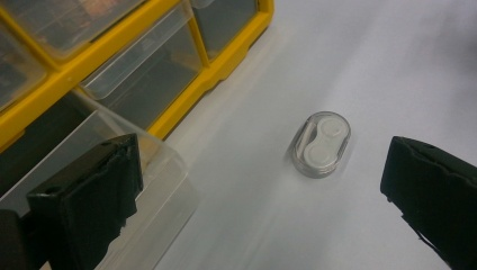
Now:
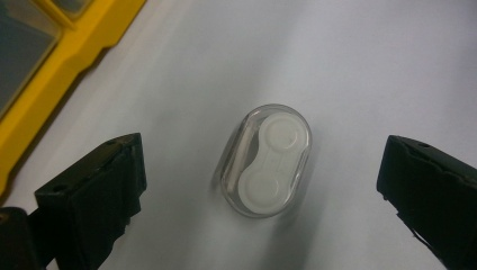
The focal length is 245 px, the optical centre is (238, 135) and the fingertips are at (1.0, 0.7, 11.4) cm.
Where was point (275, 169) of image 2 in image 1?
[327, 145]
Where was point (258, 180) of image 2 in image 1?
[316, 150]
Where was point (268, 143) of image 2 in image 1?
[323, 131]
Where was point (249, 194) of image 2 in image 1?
[310, 157]
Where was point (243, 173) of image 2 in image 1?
[307, 146]
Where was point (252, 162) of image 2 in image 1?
[313, 140]
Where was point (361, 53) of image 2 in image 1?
[385, 91]
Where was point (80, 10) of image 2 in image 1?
[213, 58]
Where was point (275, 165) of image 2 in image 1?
[327, 143]
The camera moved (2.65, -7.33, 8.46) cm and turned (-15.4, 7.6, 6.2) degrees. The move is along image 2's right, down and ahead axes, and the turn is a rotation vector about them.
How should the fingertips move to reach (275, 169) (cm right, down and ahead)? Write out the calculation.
In image 1: (327, 145)
Lens distortion: small
Corrected for the turn = (327, 145) rotated by (15.4, -7.6, -6.2) degrees = (291, 71)
Shift in y = 71 - 169 = -98 px
Pixels from centre = 71 - 135 = -64 px
Depth = (focal length * move down - pixels from centre * move ahead) / shift = (245 * (-7.33) - (-64) * 8.46) / (-98) = (-1795.85 - (-541.44)) / (-98) = -1254.41 / (-98) = 12.8 cm
Right of the camera = (x - centre x) * depth / focal length = (275 - 238) * 12.8 / 245 = 1.9 cm
Down from the camera = (y - centre y) * depth / focal length = (169 - 135) * 12.8 / 245 = 1.8 cm
Offset = (right, down, depth) - fingertips = (1.9, 1.8, 12.8) - (1.0, 0.7, 11.4) = (0.9, 1.1, 1.4) cm
Between the fingers? maybe
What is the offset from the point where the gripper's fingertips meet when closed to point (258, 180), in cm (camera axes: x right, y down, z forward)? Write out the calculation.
In image 1: (316, 150)
Lens distortion: small
Corrected for the turn = (316, 150) rotated by (15.4, -7.6, -6.2) degrees = (280, 77)
Shift in y = 77 - 180 = -103 px
Pixels from centre = 77 - 135 = -58 px
Depth = (focal length * move down - pixels from centre * move ahead) / shift = (245 * (-7.33) - (-58) * 8.46) / (-103) = (-1795.85 - (-490.68)) / (-103) = -1305.17 / (-103) = 12.7 cm
Right of the camera = (x - centre x) * depth / focal length = (258 - 238) * 12.7 / 245 = 1.0 cm
Down from the camera = (y - centre y) * depth / focal length = (180 - 135) * 12.7 / 245 = 2.3 cm
Offset = (right, down, depth) - fingertips = (1.0, 2.3, 12.7) - (1.0, 0.7, 11.4) = (0.0, 1.6, 1.3) cm
Between the fingers? no
